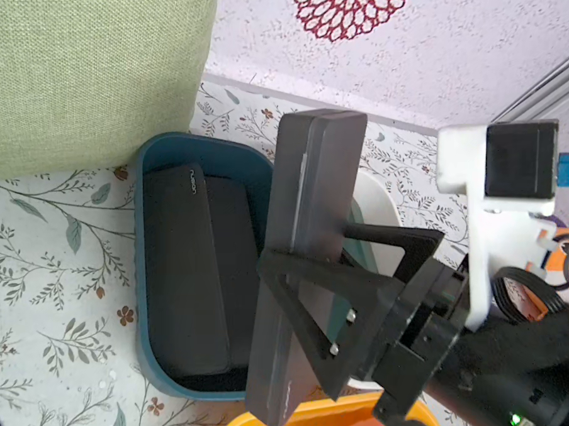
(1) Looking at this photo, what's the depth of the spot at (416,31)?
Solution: Around 26.0 in
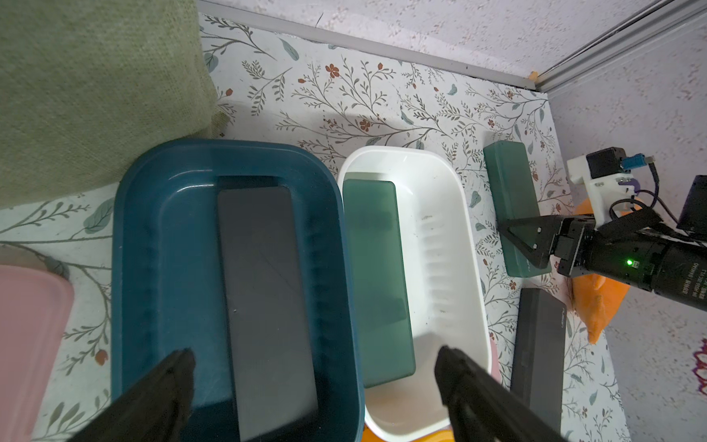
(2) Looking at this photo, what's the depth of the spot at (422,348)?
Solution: Around 12.8 in
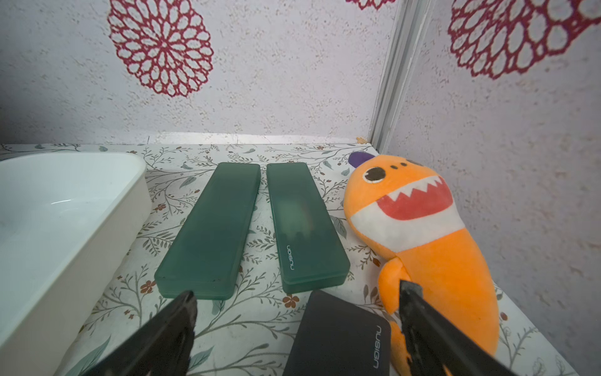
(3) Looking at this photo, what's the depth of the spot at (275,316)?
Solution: Around 7.7 in
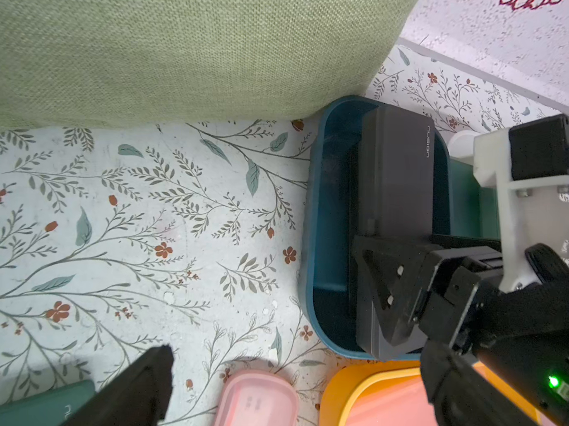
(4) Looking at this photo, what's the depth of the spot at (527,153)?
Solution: Around 5.4 in
